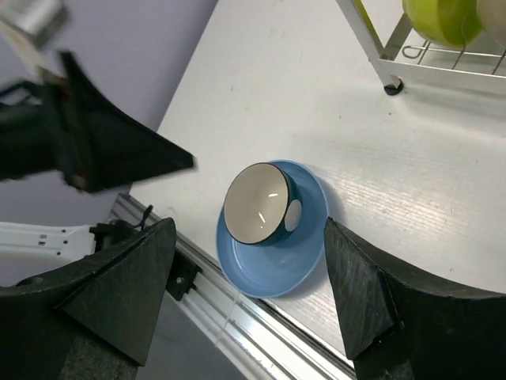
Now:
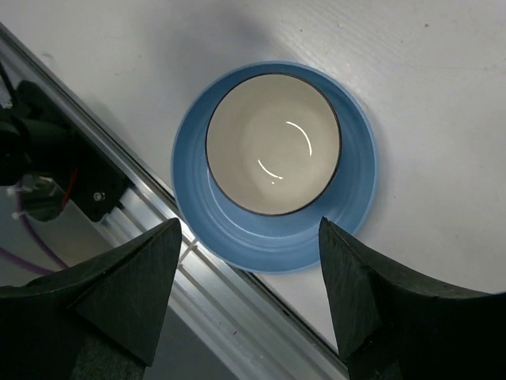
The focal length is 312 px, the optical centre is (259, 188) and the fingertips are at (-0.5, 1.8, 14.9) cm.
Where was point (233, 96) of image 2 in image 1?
[238, 183]
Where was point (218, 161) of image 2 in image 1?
[234, 222]
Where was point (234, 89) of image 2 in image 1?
[236, 178]
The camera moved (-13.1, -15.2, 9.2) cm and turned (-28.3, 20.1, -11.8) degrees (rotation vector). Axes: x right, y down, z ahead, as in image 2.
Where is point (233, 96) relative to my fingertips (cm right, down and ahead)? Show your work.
In image 1: (238, 183)
Lens distortion: small
Corrected for the turn = (238, 183) rotated by (28.3, -20.1, 11.8) degrees = (126, -16)
Disparity in y = -16 - 96 = -112 px
Pixels from centre = -16 - 188 = -204 px
Depth = (focal length * move down - pixels from centre * move ahead) / disparity = (312 * (-15.2) - (-204) * 9.2) / (-112) = (-4742.4 - (-1876.8)) / (-112) = -2865.6 / (-112) = 25.6 cm
Right of the camera = (x - centre x) * depth / focal length = (233 - 259) * 25.6 / 312 = -2.1 cm
Down from the camera = (y - centre y) * depth / focal length = (96 - 188) * 25.6 / 312 = -7.5 cm
Offset = (right, down, depth) - fingertips = (-2.1, -7.5, 25.6) - (-0.5, 1.8, 14.9) = (-1.6, -9.3, 10.7) cm
Between the fingers? no
